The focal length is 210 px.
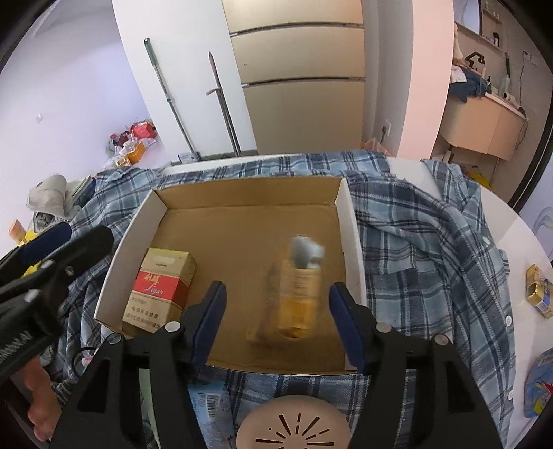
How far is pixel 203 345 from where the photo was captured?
7.4 cm

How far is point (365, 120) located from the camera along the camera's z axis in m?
1.28

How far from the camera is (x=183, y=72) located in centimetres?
104.6

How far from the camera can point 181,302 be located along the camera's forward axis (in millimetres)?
181

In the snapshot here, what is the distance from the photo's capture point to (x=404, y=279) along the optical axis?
173 millimetres

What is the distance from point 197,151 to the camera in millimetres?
1621

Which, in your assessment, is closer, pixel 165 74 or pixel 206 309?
pixel 206 309

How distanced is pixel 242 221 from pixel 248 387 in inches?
6.86

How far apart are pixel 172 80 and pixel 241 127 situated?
652 mm

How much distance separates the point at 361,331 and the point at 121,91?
348.9 centimetres

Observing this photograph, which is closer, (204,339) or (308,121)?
(204,339)

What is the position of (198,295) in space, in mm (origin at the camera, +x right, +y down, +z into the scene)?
(-76, 64, 193)

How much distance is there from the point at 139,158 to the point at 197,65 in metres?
1.54

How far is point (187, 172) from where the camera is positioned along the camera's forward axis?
0.32m

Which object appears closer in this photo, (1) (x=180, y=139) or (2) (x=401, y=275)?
(2) (x=401, y=275)

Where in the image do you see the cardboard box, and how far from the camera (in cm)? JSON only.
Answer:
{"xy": [353, 221], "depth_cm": 17.4}

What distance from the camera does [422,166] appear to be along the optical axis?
0.28 m

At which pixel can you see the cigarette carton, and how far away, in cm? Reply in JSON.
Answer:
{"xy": [161, 290], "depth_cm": 17.4}

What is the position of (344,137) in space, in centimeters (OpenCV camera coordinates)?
(32.4, -44.3, 90.3)
